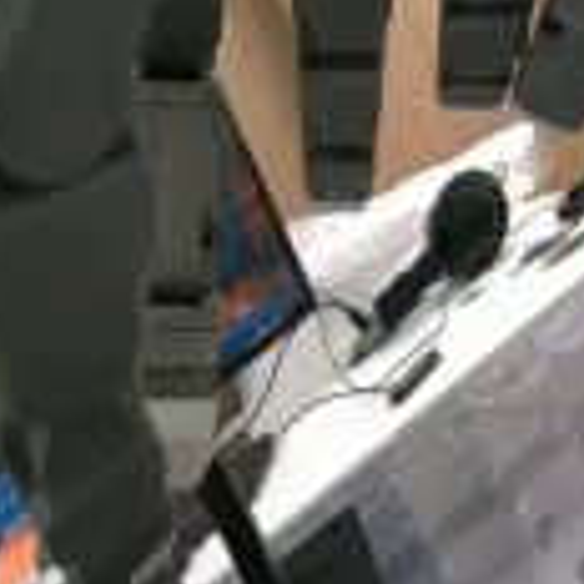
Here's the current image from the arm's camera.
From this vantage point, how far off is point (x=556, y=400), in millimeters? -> around 227 mm
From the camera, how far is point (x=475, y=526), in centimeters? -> around 19.2 cm
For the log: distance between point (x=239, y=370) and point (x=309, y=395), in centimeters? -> around 12.1 cm
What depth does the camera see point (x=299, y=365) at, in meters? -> around 1.121 m
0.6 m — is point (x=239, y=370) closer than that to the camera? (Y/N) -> N
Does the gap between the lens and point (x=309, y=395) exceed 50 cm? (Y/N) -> Y
